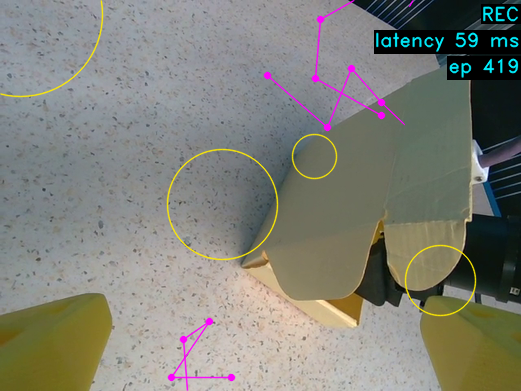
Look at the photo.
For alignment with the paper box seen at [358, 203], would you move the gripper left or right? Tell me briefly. From what I can see, right.
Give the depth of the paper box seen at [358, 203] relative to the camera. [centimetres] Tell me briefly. 19.0 cm, roughly.
